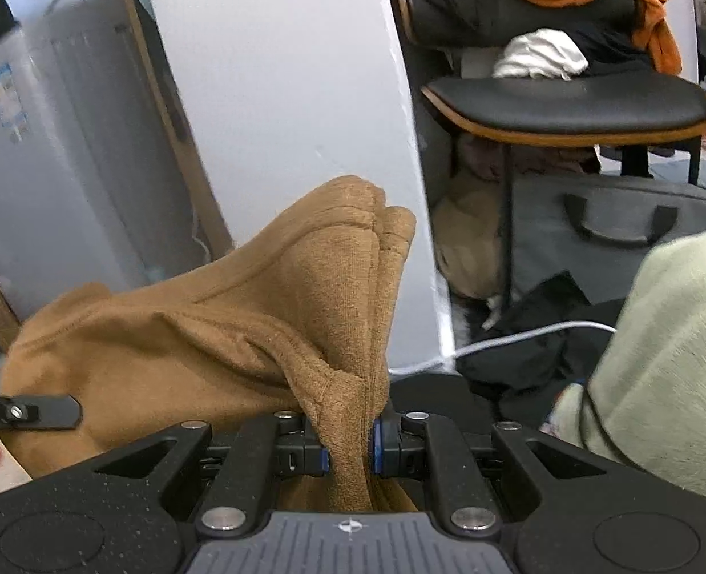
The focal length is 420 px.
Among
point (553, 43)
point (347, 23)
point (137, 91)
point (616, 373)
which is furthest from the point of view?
point (137, 91)

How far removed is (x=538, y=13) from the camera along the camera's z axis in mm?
687

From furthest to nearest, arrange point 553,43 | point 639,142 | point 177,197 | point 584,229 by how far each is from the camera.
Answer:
point 177,197 > point 553,43 > point 584,229 > point 639,142

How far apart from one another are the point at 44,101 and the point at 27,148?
3.59 inches

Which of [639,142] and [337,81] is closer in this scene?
[337,81]

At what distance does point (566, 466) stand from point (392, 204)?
42.4 centimetres

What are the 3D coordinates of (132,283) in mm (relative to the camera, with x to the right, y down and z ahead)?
(-427, -8, 744)

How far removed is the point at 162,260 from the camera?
32.75 inches

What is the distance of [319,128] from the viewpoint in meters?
0.432

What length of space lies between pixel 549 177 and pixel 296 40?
0.440m

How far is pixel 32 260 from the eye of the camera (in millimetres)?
704

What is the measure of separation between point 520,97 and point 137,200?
28.45 inches

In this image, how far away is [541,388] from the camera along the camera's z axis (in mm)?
529

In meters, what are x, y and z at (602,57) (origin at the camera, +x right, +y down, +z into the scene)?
(0.489, -0.452, 0.636)

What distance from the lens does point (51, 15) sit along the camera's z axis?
1.625ft

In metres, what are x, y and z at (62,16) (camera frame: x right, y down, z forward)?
(-0.534, -0.503, 0.521)

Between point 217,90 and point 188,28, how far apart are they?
0.081 m

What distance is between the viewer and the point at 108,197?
27.19 inches

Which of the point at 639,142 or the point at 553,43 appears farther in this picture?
the point at 553,43

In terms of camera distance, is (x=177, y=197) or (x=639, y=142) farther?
(x=177, y=197)

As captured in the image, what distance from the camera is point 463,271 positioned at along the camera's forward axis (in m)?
0.791

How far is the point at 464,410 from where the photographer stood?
52.2 cm

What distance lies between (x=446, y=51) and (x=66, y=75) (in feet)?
2.494
